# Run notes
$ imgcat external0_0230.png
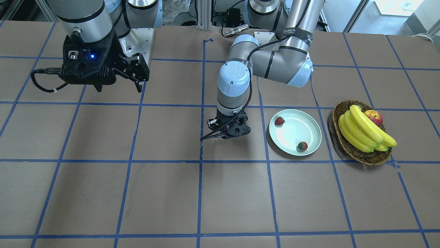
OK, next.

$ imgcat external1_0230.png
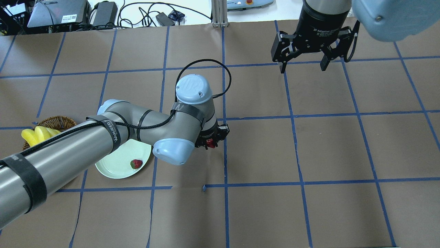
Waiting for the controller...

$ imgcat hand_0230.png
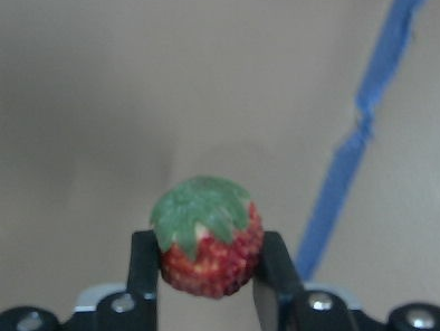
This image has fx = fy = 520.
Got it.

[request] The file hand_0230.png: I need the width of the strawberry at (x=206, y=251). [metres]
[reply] 0.029 meters
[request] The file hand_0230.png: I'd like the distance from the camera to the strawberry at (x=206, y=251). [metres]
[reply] 0.137 meters
